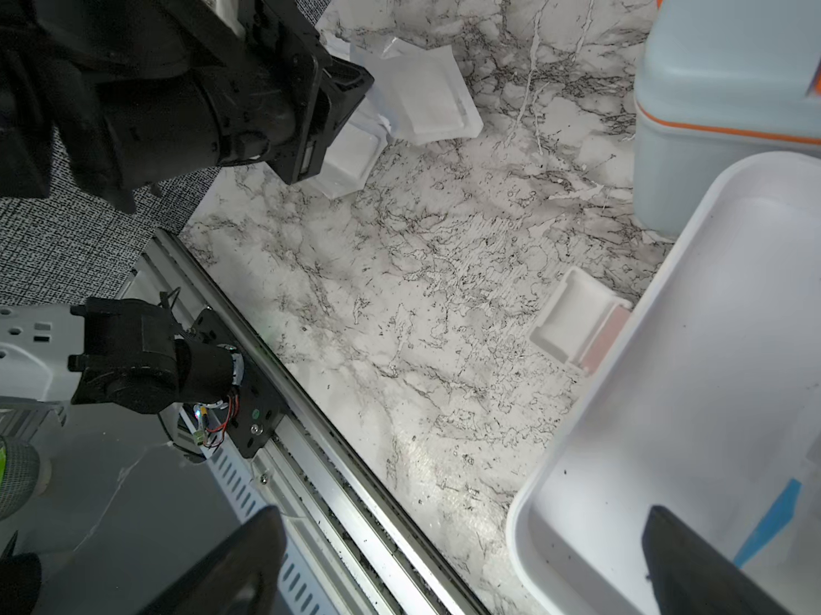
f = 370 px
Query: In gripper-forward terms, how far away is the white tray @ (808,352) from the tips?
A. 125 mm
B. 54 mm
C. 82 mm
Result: C. 82 mm
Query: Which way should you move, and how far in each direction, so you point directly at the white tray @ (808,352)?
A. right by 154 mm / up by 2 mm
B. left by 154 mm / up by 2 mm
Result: A. right by 154 mm / up by 2 mm
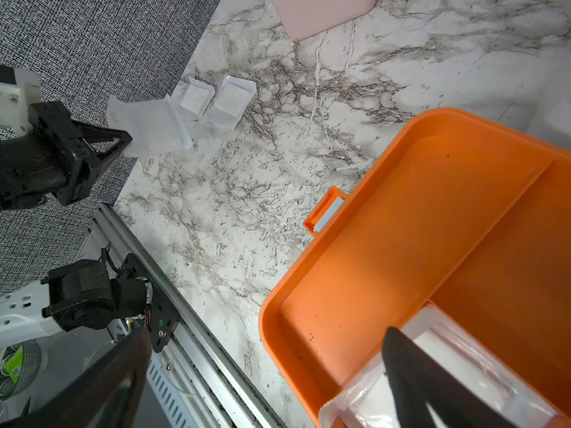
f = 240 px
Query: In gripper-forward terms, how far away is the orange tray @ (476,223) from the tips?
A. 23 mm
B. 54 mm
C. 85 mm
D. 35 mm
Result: C. 85 mm
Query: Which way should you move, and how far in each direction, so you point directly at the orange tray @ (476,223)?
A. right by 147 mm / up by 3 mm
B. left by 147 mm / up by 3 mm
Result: A. right by 147 mm / up by 3 mm
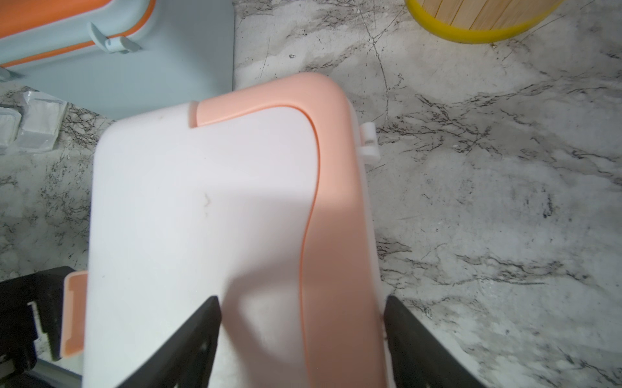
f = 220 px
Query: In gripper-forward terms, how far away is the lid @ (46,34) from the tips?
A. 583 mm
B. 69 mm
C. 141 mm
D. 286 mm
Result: C. 141 mm
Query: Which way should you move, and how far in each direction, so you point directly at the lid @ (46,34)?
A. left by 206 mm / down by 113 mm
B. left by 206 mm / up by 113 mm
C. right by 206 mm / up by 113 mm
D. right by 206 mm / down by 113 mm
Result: B. left by 206 mm / up by 113 mm
